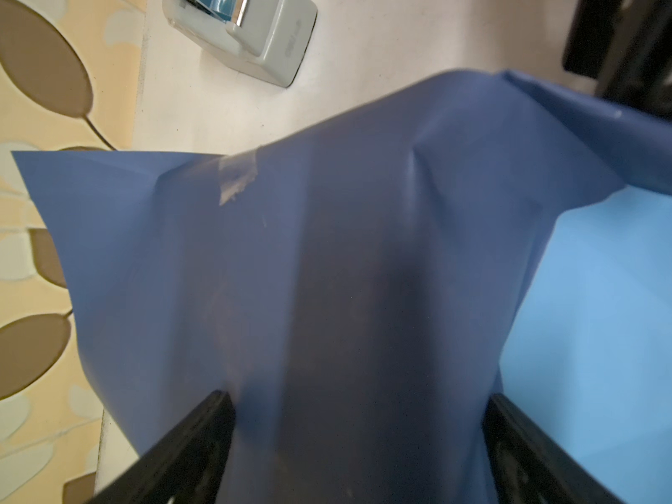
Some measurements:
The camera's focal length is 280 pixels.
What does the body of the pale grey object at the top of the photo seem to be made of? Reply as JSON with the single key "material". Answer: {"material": "plastic"}
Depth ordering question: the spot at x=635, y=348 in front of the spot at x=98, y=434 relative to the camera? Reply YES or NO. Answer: YES
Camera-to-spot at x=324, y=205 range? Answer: about 79 mm
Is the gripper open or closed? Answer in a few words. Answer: Open, fingers apart
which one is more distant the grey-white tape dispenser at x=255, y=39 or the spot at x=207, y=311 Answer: the grey-white tape dispenser at x=255, y=39
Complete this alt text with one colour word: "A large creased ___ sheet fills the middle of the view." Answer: Blue
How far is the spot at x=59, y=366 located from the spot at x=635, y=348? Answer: about 587 mm
